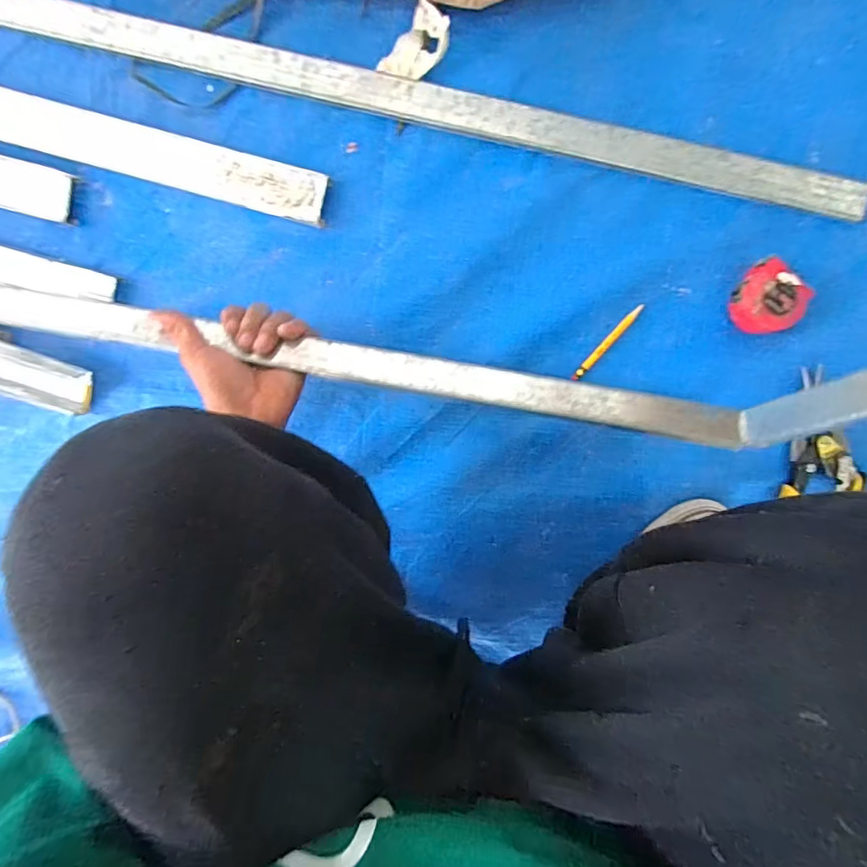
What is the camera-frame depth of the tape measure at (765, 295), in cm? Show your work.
Edge pixels: (794, 271), (738, 330)
Actual span across the view ~ 8.3 cm
Span in pixels = sqrt((794 - 738)**2 + (330 - 271)**2) = 81 px
Focal length ~ 500 px
Distance = focal length * actual span / span in pixels = 500 * 8.3 / 81 = 51.2 cm
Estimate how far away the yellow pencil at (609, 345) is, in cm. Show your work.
Edge pixels: (643, 304), (573, 380)
Actual span across the view ~ 11.3 cm
Span in pixels = sqrt((643 - 573)**2 + (380 - 304)**2) = 103 px
Distance = focal length * actual span / span in pixels = 500 * 11.3 / 103 = 54.9 cm
